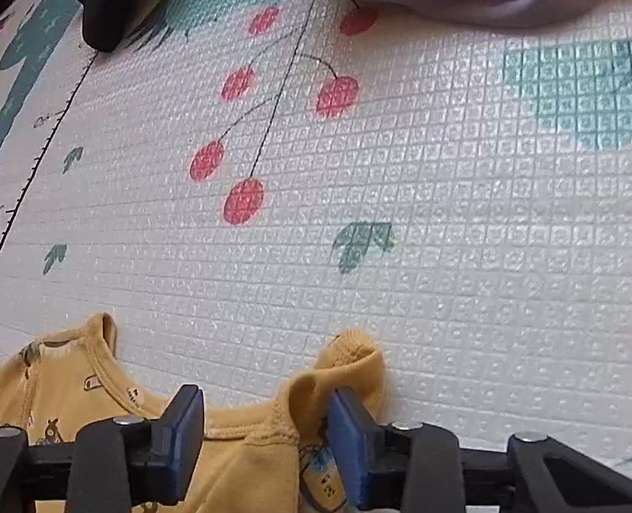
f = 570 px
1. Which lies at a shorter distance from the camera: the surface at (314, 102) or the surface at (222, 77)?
surface at (314, 102)
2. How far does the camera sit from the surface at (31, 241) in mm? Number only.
372
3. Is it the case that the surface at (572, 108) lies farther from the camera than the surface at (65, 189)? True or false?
false
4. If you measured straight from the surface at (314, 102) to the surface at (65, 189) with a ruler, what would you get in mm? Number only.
211
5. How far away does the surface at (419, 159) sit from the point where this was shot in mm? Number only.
216
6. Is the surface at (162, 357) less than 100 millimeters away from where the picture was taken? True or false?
false
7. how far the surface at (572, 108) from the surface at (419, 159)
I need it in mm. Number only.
63
